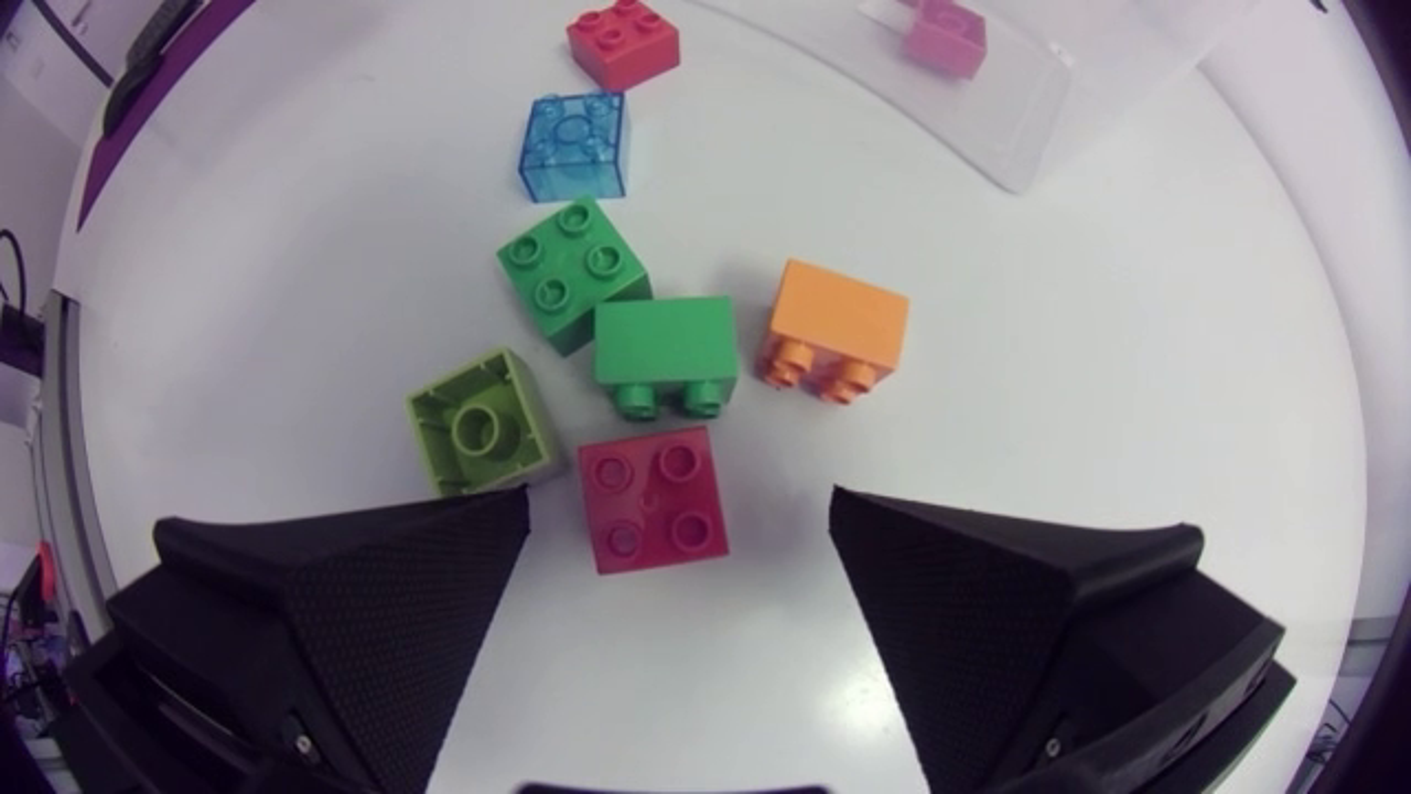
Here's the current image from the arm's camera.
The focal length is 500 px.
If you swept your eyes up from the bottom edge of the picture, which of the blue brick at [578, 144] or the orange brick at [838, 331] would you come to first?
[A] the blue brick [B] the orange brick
B
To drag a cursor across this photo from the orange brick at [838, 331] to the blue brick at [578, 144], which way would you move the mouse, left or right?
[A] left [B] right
A
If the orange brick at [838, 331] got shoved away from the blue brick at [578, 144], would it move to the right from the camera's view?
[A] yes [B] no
A
